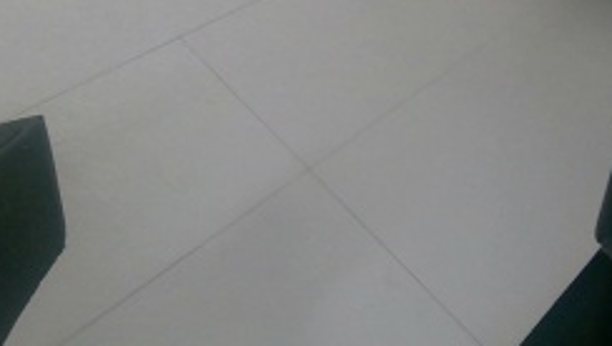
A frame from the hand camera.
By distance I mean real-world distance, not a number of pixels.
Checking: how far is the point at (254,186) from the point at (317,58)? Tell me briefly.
Around 0.081 m, point to point.
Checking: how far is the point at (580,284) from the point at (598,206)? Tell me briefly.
Around 0.043 m, point to point.
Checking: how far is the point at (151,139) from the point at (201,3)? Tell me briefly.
Around 0.086 m, point to point.
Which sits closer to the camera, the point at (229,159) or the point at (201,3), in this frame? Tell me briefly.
The point at (229,159) sits closer.
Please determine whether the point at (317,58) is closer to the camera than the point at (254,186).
no
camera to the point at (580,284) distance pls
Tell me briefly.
Somewhere near 0.231 m.
